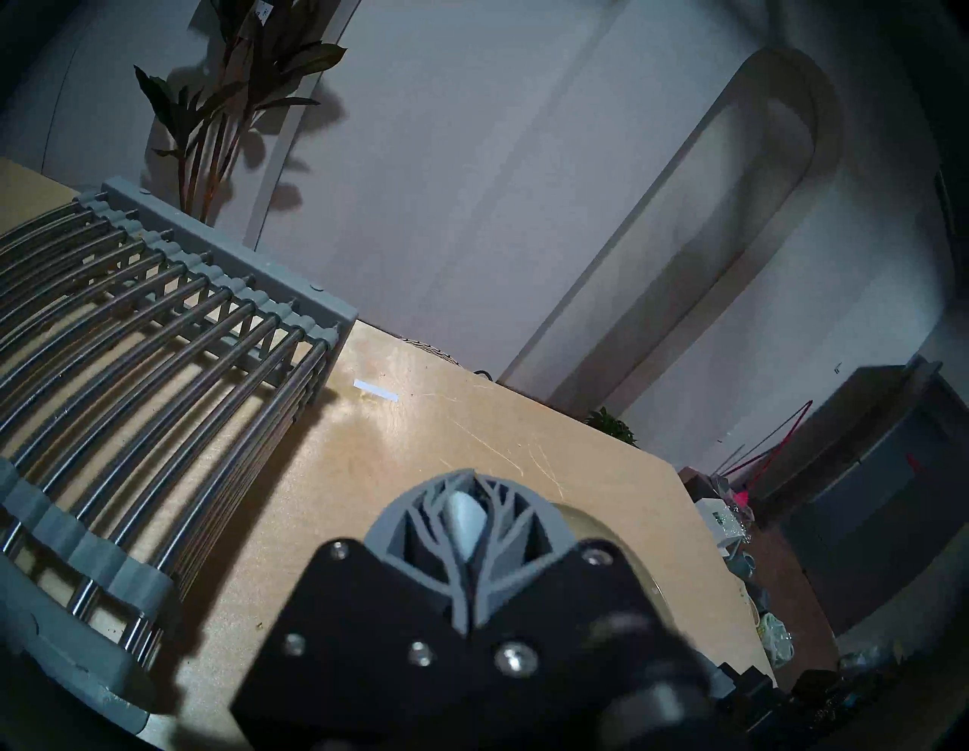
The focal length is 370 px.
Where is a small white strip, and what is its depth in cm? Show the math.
Pixel: (374, 391)
Endpoints: (353, 382), (398, 399)
Apparent size = sqrt((398 - 353)^2 + (399 - 382)^2) = 48 px
True size: about 4.4 cm
Distance from the camera = focal length * true size / apparent size = 370 * 4.4 / 48 = 33.9 cm
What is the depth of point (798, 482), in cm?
309.9
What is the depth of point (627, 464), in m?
0.52
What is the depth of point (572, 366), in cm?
213.2
